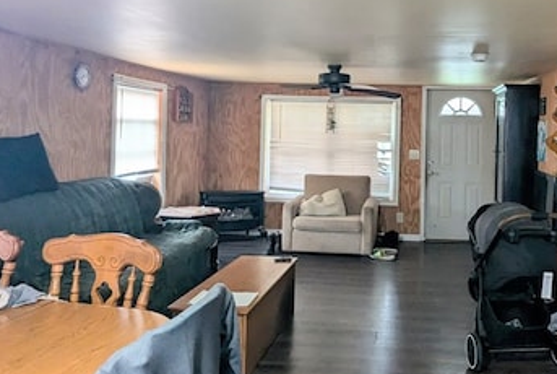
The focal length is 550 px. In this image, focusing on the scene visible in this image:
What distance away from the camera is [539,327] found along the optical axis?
3321 mm

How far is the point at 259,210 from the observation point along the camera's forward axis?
24.7 ft

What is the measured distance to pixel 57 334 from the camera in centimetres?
180

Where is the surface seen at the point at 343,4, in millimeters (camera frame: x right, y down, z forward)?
(323, -899, 2679)

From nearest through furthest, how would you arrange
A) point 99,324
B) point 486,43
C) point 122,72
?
point 99,324
point 486,43
point 122,72

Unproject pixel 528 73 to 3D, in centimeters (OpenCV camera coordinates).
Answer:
(249, -113, 517)

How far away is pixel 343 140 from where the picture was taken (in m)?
7.79

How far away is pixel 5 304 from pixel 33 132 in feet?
9.13

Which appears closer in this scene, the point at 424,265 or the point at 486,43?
the point at 486,43

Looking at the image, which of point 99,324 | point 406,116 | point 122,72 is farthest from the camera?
point 406,116

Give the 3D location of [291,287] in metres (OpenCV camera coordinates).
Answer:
(0.12, 0.77, 4.33)

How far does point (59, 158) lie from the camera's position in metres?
4.94

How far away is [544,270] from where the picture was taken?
3267 millimetres

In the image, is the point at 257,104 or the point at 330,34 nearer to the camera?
the point at 330,34

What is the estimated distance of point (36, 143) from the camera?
173 inches

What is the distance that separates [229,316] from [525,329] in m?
2.36

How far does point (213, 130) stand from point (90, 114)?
9.53 ft

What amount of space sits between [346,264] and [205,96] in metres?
3.23

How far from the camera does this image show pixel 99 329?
1831mm

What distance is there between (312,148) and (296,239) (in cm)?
165

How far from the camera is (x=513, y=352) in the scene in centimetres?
332

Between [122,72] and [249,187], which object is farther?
[249,187]

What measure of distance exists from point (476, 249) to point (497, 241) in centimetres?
34
